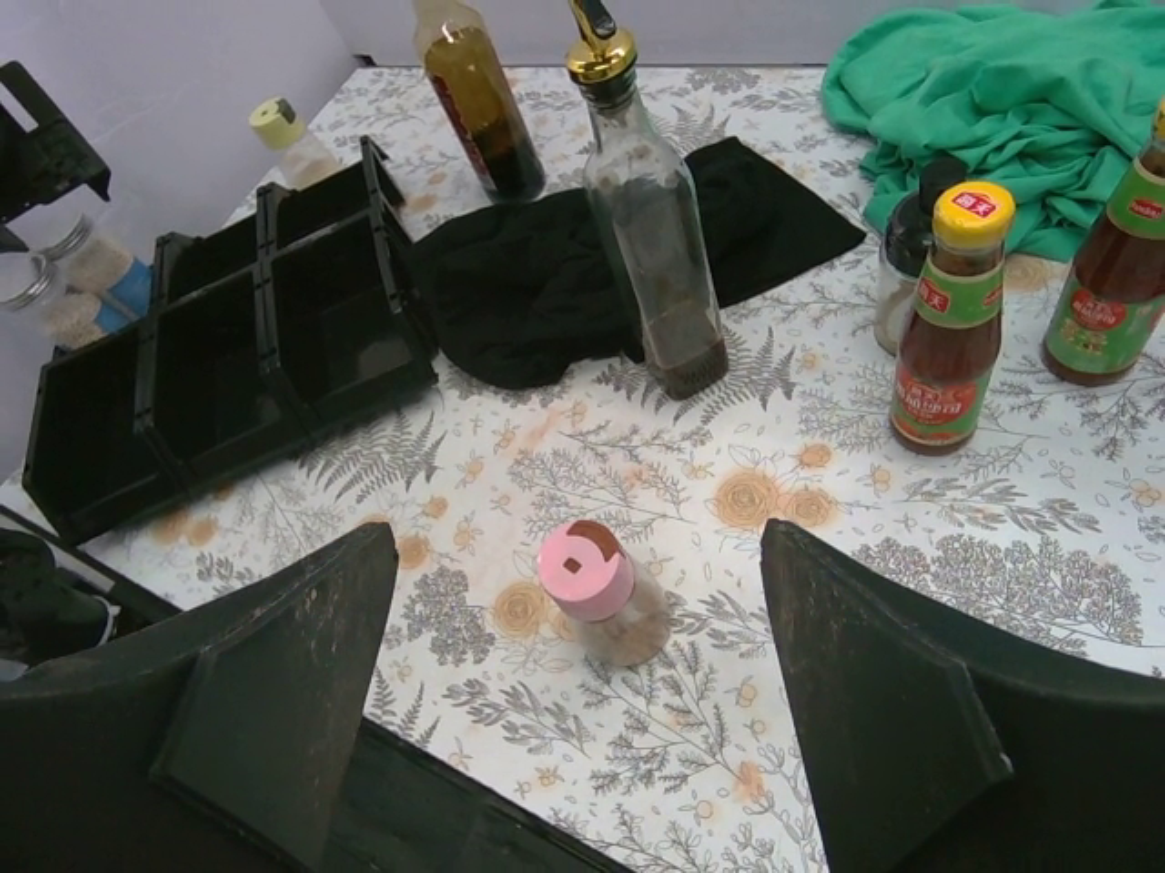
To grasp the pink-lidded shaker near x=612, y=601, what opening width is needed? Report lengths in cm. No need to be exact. 5 centimetres wide.
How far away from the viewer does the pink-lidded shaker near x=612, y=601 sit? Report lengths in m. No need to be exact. The pink-lidded shaker near x=612, y=601 sits about 0.38 metres away.
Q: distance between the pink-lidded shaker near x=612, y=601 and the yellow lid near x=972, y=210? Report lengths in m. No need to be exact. ~0.26 metres
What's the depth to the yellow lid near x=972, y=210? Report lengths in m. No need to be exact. That's 0.32 metres.
